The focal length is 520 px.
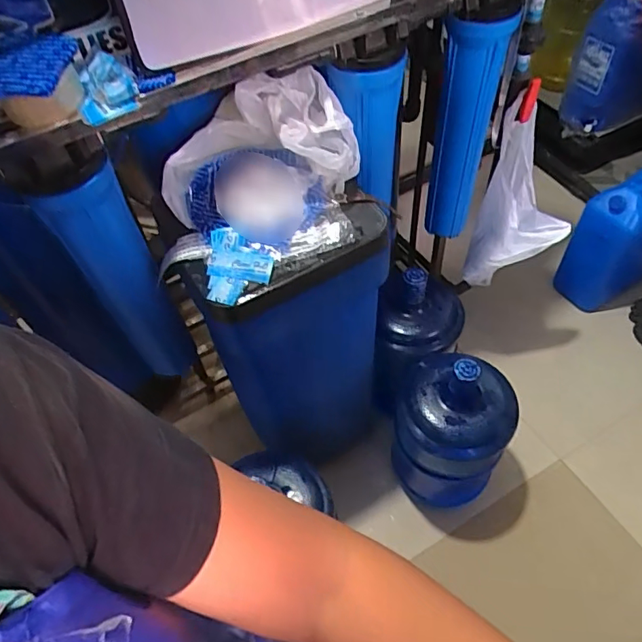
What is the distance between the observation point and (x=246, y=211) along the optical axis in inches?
35.39

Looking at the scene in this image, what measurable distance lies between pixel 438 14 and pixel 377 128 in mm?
207

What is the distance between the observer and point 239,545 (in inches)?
11.02

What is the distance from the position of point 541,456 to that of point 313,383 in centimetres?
75.1

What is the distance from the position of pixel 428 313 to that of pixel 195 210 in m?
0.62

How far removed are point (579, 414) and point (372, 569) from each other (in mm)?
1358

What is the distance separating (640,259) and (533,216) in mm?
613

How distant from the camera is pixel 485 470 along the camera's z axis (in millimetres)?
1162

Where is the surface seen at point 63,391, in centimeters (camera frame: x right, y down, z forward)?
(-10.8, 3.0, 21.7)

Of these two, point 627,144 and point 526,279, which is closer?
point 526,279

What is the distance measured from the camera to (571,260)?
5.119ft

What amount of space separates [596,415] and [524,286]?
18.14 inches

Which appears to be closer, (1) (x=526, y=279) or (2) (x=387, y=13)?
(2) (x=387, y=13)

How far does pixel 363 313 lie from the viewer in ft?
3.35

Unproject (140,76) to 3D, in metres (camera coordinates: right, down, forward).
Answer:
(-0.237, -0.320, 0.677)

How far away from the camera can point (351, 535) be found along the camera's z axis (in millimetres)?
344

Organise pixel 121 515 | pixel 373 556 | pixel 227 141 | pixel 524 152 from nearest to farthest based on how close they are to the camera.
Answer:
pixel 121 515
pixel 373 556
pixel 227 141
pixel 524 152

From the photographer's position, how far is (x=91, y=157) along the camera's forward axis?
696mm

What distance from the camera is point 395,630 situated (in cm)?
31.8

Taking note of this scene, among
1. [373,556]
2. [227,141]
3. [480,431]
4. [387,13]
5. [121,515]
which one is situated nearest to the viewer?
[121,515]

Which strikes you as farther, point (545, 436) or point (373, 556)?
point (545, 436)

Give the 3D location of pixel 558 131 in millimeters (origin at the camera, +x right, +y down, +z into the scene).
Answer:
(930, -742, 2023)

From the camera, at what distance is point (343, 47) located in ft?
2.59
